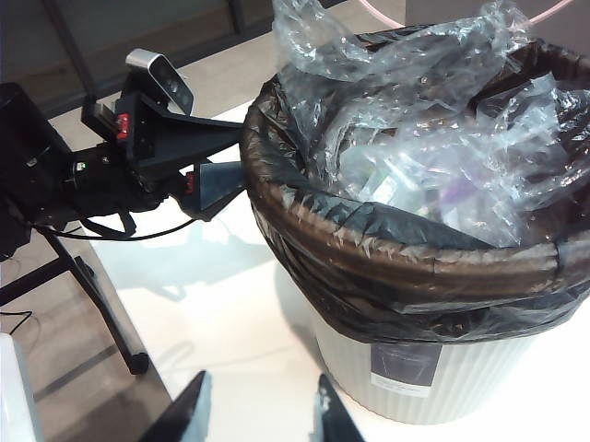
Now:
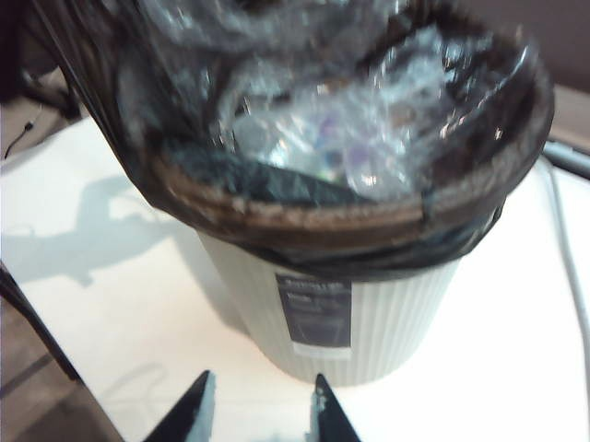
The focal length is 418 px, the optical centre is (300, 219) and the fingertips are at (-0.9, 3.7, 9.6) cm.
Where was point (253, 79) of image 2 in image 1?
[361, 112]
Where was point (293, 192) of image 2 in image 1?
[409, 233]
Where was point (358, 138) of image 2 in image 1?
[468, 180]
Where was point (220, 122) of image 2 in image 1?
[326, 150]
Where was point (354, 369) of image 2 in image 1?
[428, 408]
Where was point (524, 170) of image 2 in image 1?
out of view
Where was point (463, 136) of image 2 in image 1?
[576, 188]
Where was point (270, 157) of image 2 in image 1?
[375, 190]
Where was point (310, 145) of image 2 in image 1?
[414, 182]
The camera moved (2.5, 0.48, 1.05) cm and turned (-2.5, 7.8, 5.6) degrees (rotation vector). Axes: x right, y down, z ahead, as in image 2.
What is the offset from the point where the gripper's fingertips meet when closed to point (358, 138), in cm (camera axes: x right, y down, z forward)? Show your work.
Same point in image 1: (468, 180)
Lens distortion: small
Without the rotation = (468, 180) rotated by (2.5, -7.8, -5.6) degrees = (401, 151)
Disparity in x = 401 - 358 = 43 px
Pixels from centre = 401 - 300 = 101 px
Depth = (focal length × move right - pixels from centre × move ahead) / disparity = (418 × 2.5 - 101 × 1.05) / 43 = (1045 - 106.05) / 43 = 938.95 / 43 = 21.8 cm
Right of the camera = (x - centre x) × depth / focal length = (358 - 300) × 21.8 / 418 = 3.0 cm
Down from the camera = (y - centre y) × depth / focal length = (138 - 219) × 21.8 / 418 = -4.2 cm
From the fingertips = (right, down, depth) - fingertips = (3.0, -4.2, 21.8) - (-0.9, 3.7, 9.6) = (3.9, -7.9, 12.2) cm
Between the fingers? no
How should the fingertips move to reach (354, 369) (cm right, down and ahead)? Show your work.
Same point in image 1: (428, 408)
Lens distortion: small
Without the rotation = (428, 408) rotated by (2.5, -7.8, -5.6) degrees = (382, 371)
Disparity in x = 382 - 354 = 28 px
Pixels from centre = 382 - 300 = 82 px
Depth = (focal length × move right - pixels from centre × move ahead) / disparity = (418 × 2.5 - 82 × 1.05) / 28 = (1045 - 86.1) / 28 = 958.9 / 28 = 34.2 cm
Right of the camera = (x - centre x) × depth / focal length = (354 - 300) × 34.2 / 418 = 4.4 cm
Down from the camera = (y - centre y) × depth / focal length = (369 - 219) × 34.2 / 418 = 12.3 cm
From the fingertips = (right, down, depth) - fingertips = (4.4, 12.3, 34.2) - (-0.9, 3.7, 9.6) = (5.3, 8.6, 24.6) cm
Between the fingers? no
